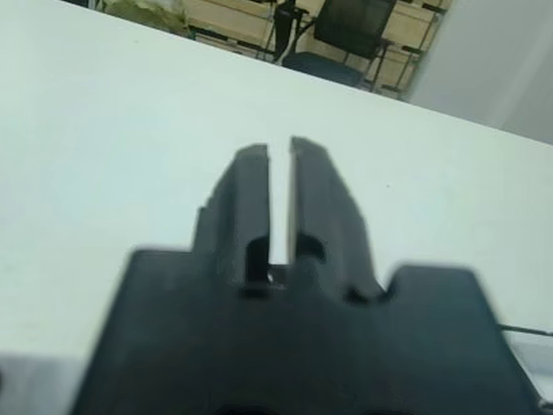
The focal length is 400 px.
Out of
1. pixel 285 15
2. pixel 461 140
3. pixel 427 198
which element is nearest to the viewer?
pixel 427 198

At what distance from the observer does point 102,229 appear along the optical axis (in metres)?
0.24

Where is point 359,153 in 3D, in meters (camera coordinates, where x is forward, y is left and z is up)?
(0.451, -0.095, 0.061)

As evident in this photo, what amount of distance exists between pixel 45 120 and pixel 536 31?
2858 mm

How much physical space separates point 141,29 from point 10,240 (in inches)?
21.16

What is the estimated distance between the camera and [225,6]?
100.99 inches

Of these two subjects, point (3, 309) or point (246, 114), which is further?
point (246, 114)

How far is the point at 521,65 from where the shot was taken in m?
2.45

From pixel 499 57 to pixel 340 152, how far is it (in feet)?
8.37

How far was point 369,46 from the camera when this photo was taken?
2429mm

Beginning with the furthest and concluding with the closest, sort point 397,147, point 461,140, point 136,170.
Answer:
point 461,140 > point 397,147 > point 136,170

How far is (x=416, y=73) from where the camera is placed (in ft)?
8.78

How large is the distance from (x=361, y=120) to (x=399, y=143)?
0.235 feet

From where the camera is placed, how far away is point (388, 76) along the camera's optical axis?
9.103 ft

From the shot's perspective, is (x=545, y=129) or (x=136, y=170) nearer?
(x=136, y=170)

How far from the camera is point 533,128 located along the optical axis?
2.61 m

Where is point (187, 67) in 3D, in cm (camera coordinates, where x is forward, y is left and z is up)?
(54.5, 12.4, 19.5)

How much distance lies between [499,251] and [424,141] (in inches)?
9.63

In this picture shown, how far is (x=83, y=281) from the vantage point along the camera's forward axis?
20.4 centimetres

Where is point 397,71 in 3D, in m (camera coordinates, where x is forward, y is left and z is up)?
(2.753, -0.851, 0.956)

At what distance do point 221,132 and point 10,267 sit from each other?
0.24 metres

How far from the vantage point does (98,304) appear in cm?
19.6

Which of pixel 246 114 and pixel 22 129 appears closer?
pixel 22 129
